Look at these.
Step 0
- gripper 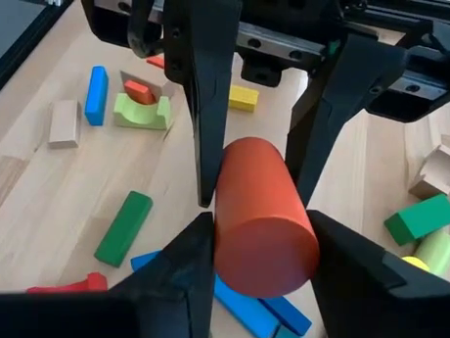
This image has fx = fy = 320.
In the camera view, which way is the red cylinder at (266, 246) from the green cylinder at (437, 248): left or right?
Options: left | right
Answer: left
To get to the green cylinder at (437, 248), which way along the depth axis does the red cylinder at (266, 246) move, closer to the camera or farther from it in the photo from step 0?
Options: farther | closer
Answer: farther
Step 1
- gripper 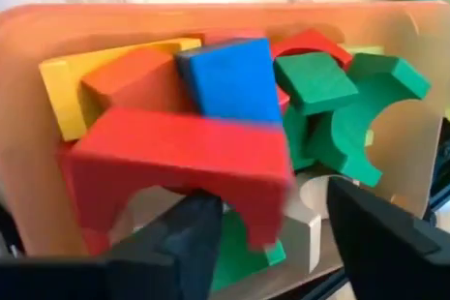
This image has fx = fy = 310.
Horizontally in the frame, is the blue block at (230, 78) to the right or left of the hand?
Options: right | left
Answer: left
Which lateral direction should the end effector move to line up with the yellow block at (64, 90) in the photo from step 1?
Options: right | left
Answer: left
